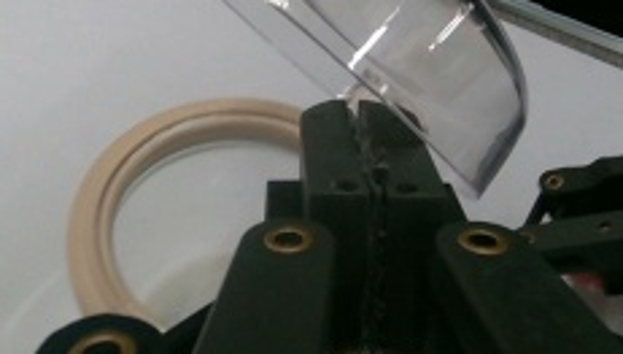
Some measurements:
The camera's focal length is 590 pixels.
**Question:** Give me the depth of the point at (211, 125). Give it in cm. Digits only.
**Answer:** 15.6

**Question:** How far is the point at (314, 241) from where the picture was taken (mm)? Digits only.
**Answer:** 78

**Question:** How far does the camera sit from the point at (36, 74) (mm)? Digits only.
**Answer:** 281

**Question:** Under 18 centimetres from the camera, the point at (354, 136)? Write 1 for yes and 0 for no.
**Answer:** 1

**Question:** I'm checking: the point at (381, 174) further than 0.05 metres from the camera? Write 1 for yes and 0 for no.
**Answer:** 1

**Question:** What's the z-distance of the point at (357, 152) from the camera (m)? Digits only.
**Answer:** 0.100

